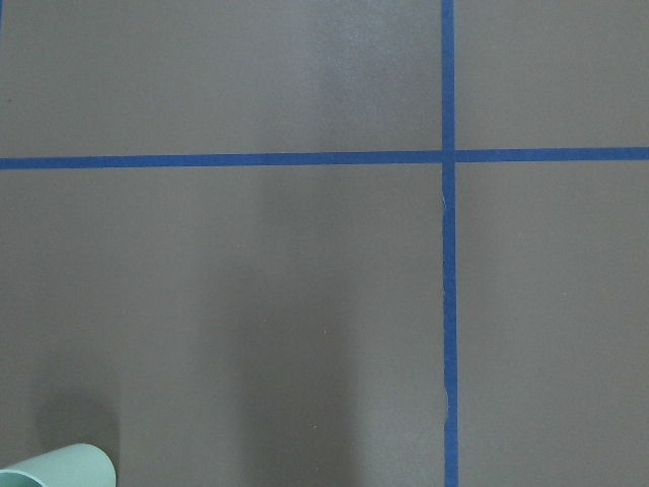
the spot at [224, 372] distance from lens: 14.9 in
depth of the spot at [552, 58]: 14.8 in
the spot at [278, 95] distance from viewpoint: 15.5 in
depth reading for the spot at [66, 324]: 15.5 in
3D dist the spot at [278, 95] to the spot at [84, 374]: 11.2 in
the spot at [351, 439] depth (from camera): 14.4 in
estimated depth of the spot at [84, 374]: 15.3 in
